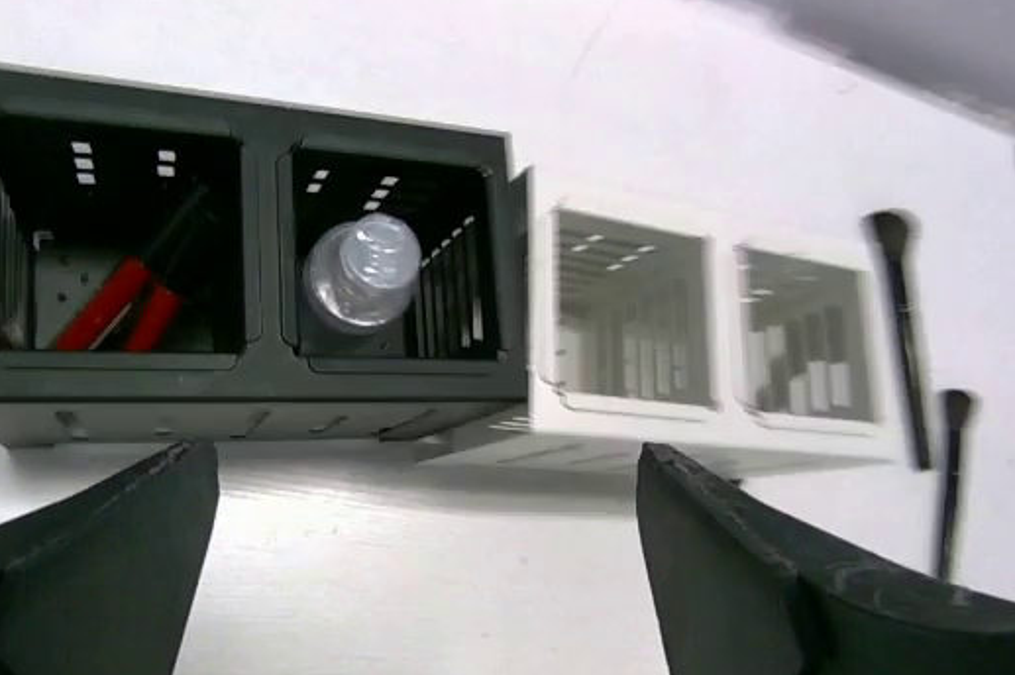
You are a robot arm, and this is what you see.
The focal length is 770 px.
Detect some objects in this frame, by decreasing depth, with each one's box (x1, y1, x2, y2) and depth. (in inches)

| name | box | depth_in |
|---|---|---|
| black makeup brush | [866, 210, 933, 471] | 22.1 |
| black makeup brush | [935, 390, 976, 581] | 21.7 |
| white plastic basket | [436, 182, 901, 477] | 12.8 |
| red and black pliers | [53, 184, 208, 351] | 11.3 |
| clear plastic bottle | [304, 214, 422, 334] | 10.1 |

